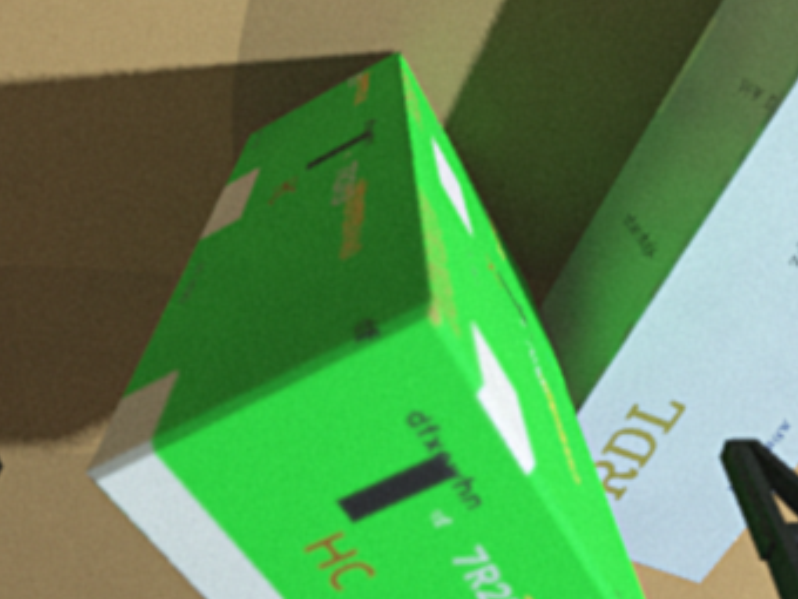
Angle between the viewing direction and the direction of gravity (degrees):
29
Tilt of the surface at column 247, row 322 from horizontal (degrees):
90
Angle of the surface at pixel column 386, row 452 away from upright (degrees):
90
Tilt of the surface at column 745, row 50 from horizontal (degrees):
90
